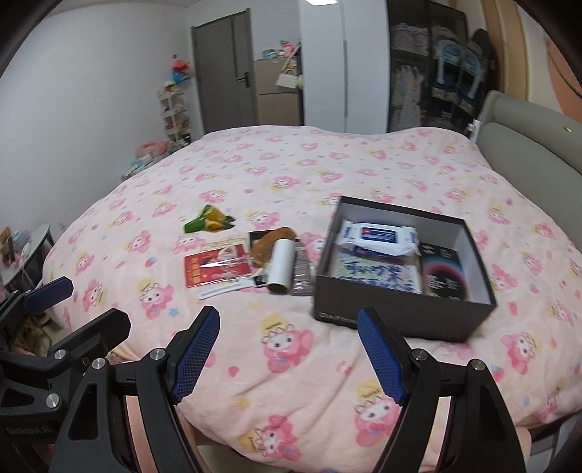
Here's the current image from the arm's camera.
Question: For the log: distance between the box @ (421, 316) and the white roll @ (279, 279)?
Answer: It's about 24.2 cm.

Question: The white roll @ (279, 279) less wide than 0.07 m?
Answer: Yes.

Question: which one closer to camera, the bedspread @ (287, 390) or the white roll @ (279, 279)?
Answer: The bedspread is closest.

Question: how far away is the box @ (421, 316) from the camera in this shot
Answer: It's roughly 27.7 cm from the lens.

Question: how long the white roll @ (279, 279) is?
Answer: Roughly 10.5 cm at its longest.

